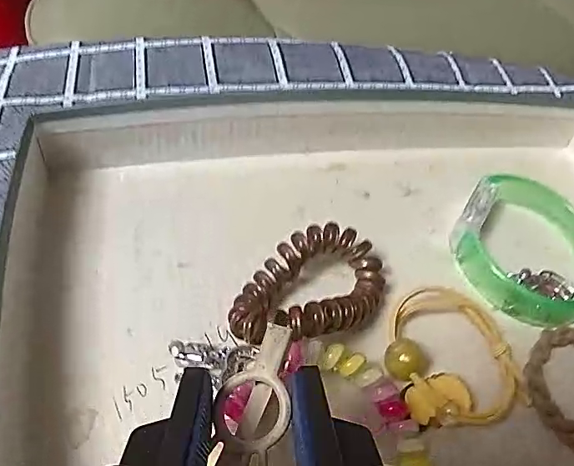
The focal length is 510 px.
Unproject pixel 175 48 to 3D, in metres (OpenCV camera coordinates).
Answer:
(-0.064, -0.109, 0.283)

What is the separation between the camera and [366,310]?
0.171 metres

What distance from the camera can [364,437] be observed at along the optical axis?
9.6 cm

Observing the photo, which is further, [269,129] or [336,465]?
[269,129]

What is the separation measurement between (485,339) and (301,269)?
7.4 cm

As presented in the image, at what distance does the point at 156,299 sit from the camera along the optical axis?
0.174 meters

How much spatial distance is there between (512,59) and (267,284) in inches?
20.79

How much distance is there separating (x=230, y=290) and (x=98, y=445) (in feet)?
0.232

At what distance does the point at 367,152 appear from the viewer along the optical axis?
0.784ft

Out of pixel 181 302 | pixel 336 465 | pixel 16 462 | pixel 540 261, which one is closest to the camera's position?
pixel 336 465

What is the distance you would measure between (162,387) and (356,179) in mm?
124

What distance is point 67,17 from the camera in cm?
43.4

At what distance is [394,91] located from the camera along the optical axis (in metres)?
0.227

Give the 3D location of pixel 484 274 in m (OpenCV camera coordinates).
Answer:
(0.076, 0.016, 0.188)

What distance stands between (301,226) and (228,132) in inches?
2.04

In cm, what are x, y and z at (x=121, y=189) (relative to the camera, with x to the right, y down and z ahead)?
(-6.8, -1.8, 20.5)

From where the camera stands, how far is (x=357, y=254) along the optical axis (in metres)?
0.181

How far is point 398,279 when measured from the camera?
19.2 centimetres

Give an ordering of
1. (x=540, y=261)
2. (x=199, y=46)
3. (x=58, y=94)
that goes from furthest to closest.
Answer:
(x=199, y=46)
(x=58, y=94)
(x=540, y=261)

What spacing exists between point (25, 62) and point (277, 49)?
0.150m

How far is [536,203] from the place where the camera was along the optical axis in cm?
22.6

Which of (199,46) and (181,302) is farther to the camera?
(199,46)

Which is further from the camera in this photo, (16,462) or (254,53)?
(254,53)
